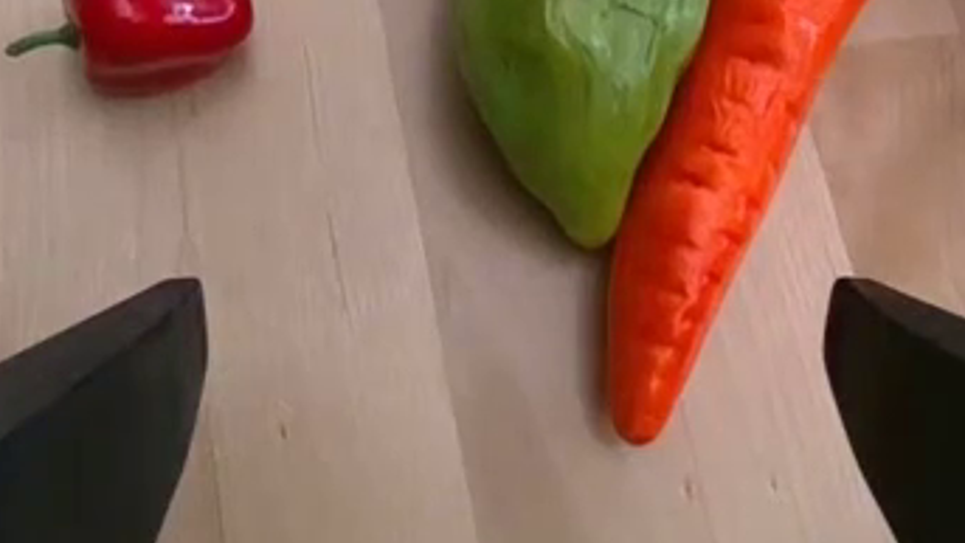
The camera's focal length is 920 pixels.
Which side border of the image, left or right, has less space between it and the carrot? Right
As the camera sees it, on which side, right or left, is the tiny red pepper located at (156,4) free to be touched without a sideways swipe also catching the carrot? Left
Suppose the image is a map with north at the top. Is the tiny red pepper located at (156,4) north of the carrot? Yes
